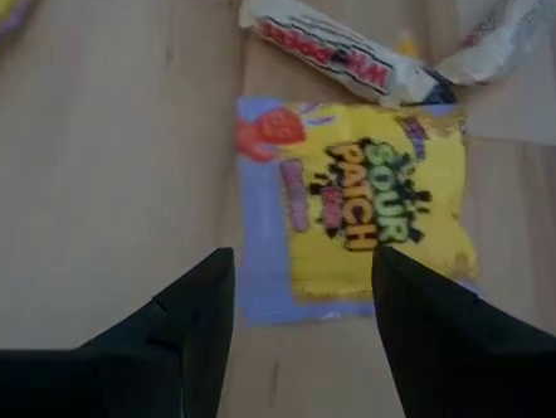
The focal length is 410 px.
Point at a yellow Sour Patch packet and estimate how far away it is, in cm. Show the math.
Location: (375, 161)
Endpoints: (284, 206), (463, 189)
Apparent size = sqrt((463 - 284)^2 + (206 - 189)^2) = 180 px
Actual size: about 6.5 cm
Depth = focal length * actual size / apparent size = 410 * 6.5 / 180 = 14.8 cm
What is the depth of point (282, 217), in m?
0.14
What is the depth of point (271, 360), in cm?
13.3
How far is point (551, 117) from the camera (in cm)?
17.1
